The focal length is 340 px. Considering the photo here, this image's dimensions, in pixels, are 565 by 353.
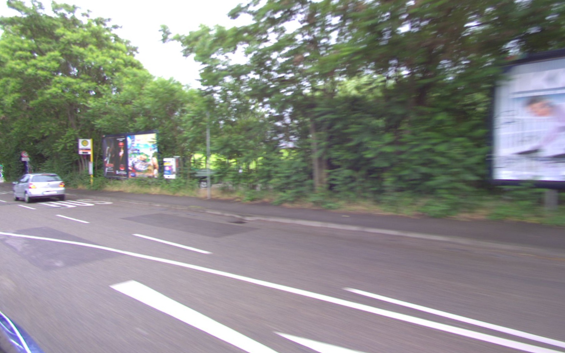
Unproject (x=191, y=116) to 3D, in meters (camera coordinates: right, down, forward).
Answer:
(-4.67, -3.00, 17.37)

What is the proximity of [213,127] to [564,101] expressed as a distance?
11.7 meters

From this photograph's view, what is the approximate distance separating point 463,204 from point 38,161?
122 ft

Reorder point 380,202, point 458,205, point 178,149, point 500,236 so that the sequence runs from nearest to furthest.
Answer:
point 500,236, point 458,205, point 380,202, point 178,149

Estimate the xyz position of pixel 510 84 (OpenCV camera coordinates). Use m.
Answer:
(5.09, -2.01, 7.43)

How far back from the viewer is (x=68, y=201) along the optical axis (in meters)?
17.3

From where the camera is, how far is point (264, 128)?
43.6 feet

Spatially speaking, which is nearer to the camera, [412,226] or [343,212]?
[412,226]

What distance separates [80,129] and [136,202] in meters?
13.5

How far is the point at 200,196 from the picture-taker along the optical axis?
15936 millimetres

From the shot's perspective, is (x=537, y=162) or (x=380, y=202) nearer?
(x=537, y=162)

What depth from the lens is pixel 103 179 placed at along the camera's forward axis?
23.4 meters

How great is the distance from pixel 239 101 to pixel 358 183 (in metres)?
5.87

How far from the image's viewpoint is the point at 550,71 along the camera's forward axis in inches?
277

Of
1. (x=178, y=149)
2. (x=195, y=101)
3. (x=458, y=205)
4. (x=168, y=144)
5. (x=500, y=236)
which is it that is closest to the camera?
(x=500, y=236)

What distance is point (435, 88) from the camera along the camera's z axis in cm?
859

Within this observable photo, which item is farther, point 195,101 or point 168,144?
point 168,144

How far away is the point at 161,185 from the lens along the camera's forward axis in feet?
59.6

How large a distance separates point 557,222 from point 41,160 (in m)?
38.8

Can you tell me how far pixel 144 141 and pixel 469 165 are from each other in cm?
1662

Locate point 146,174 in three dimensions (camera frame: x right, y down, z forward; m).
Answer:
(-7.69, -0.12, 19.28)

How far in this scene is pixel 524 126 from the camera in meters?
7.35

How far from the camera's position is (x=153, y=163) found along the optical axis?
18.7 metres
